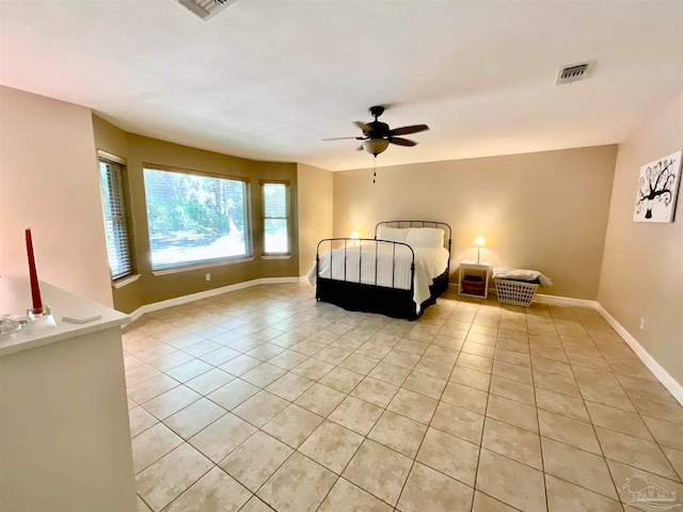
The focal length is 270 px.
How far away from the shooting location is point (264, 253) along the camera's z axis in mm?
5633

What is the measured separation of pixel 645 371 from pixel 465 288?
8.12 feet

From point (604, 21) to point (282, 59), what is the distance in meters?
1.89

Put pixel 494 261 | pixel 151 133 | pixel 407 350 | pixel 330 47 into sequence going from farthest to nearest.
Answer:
pixel 494 261 → pixel 151 133 → pixel 407 350 → pixel 330 47

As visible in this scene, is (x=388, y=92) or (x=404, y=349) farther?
(x=404, y=349)

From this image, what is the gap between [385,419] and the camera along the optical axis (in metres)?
1.91

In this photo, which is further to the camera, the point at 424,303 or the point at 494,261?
the point at 494,261

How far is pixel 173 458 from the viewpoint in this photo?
1.60 metres

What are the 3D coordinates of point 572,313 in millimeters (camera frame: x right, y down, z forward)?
(3371, 833, 3996)

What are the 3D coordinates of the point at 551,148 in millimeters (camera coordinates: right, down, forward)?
(3233, -1653, 4223)

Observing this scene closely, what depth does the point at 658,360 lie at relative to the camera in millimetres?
2438

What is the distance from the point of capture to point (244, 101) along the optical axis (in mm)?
2586

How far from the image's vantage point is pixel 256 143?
4059 mm

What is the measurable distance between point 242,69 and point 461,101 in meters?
1.92

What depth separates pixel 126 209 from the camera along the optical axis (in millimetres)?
3625

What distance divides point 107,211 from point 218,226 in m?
1.70

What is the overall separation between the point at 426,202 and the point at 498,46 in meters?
3.77

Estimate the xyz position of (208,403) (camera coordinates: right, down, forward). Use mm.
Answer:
(-1000, 1112, 2061)

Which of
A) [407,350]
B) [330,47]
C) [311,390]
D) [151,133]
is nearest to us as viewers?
[330,47]

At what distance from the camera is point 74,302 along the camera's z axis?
49.2 inches

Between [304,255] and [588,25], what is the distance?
5.03m

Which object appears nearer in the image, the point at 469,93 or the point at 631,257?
the point at 469,93

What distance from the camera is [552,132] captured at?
11.3 feet
